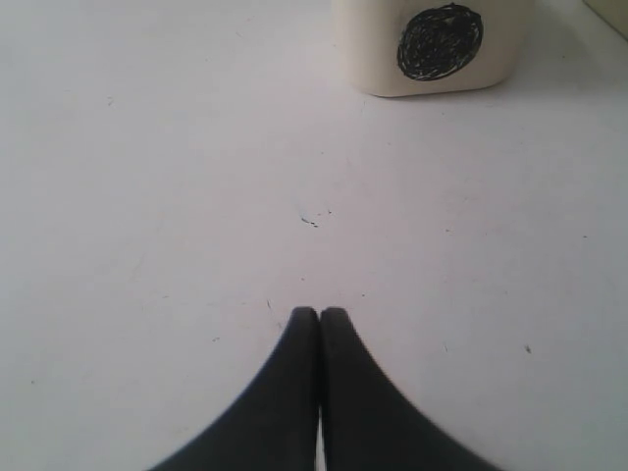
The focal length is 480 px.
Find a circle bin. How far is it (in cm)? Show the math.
Pixel: (432, 49)
Edges: (340, 48), (519, 48)
Size in pixels = 519 - 340 = 179 px
Real size ≈ 14.6 cm
Distance from the camera = focal length * real size / size in pixels = 480 * 14.6 / 179 = 39.2 cm
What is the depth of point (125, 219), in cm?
33.2
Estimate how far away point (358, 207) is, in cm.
32.8
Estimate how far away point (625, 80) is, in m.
0.426
